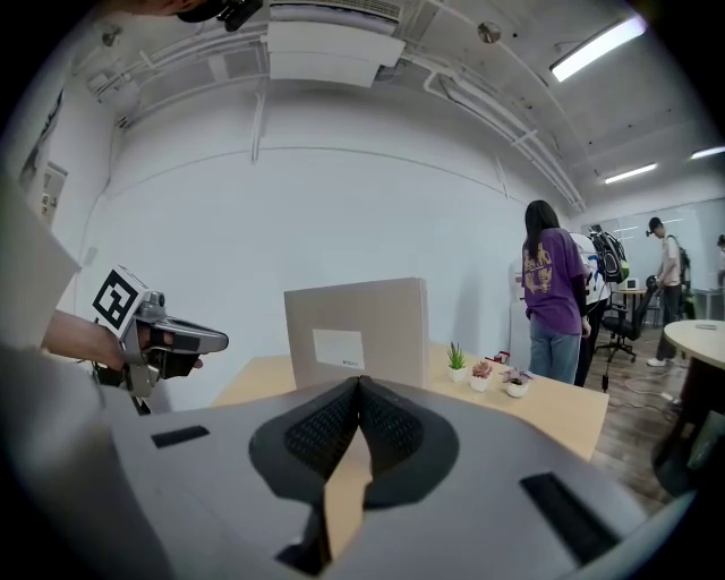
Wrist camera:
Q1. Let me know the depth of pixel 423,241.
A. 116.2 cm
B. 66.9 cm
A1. A

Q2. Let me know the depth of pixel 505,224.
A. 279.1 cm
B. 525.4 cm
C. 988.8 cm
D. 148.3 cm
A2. D

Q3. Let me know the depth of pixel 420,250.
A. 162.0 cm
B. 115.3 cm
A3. B

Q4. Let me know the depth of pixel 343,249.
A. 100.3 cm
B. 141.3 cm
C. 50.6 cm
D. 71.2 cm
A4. A

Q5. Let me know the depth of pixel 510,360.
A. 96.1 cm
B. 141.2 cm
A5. B

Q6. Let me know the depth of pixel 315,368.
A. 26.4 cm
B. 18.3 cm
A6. A

